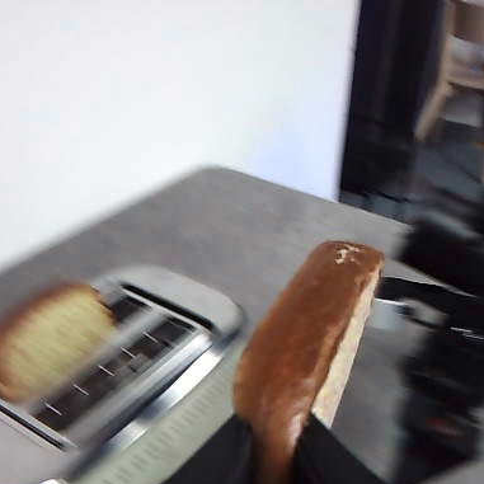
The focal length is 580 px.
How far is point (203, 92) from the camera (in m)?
1.122
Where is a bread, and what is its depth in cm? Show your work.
Location: (55, 330)
Edges: (21, 306), (68, 376)
Apparent size = √((68 - 21)² + (376 - 306)²) = 84 px
Real size ≈ 6.2 cm
Depth = focal length · real size / apparent size = 580 · 6.2 / 84 = 42.8 cm
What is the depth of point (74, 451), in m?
0.378
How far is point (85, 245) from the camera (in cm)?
92.3
